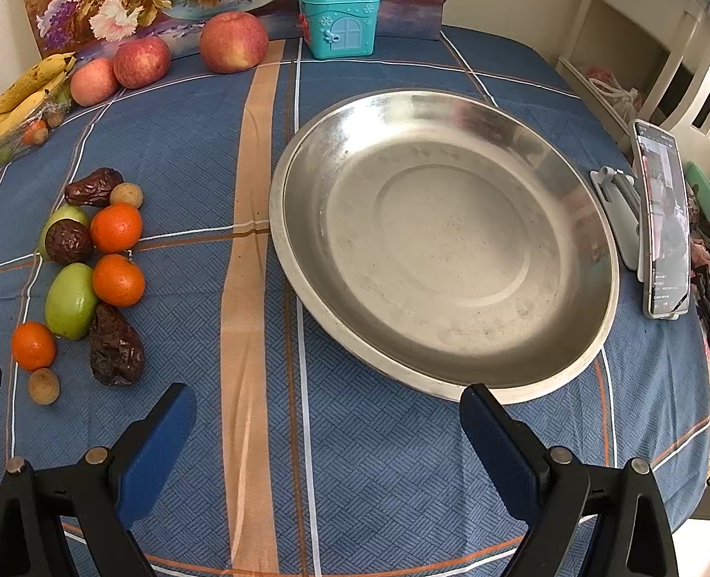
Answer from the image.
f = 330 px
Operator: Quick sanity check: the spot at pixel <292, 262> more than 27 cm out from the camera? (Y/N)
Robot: N
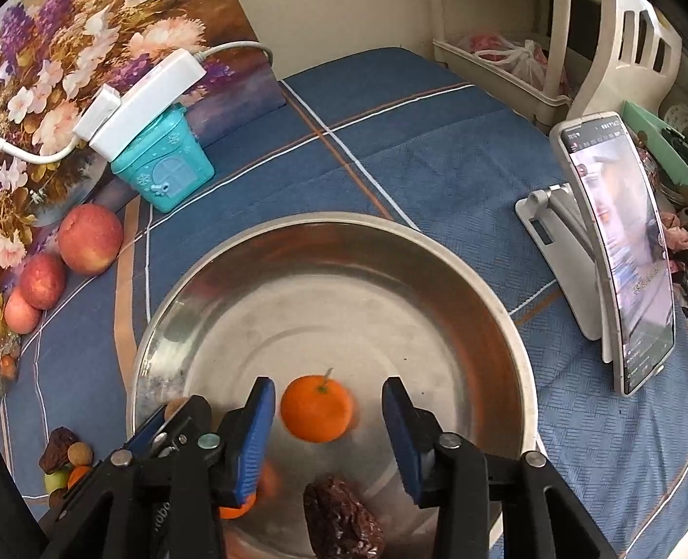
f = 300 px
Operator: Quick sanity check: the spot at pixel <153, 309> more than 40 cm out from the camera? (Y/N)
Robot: N
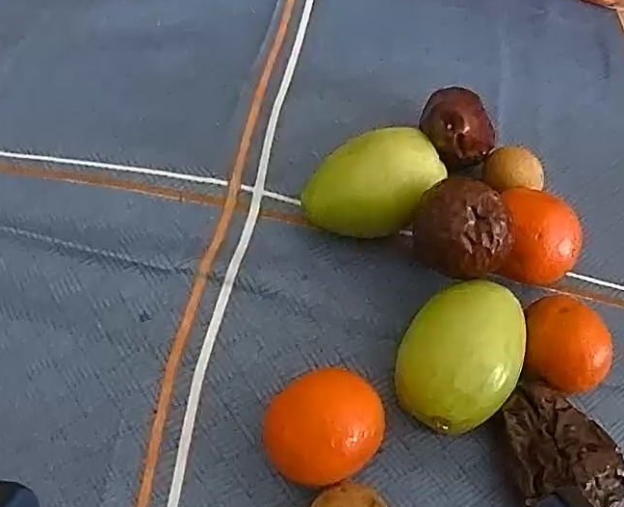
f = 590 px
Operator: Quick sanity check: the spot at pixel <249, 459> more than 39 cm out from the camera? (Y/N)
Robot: N
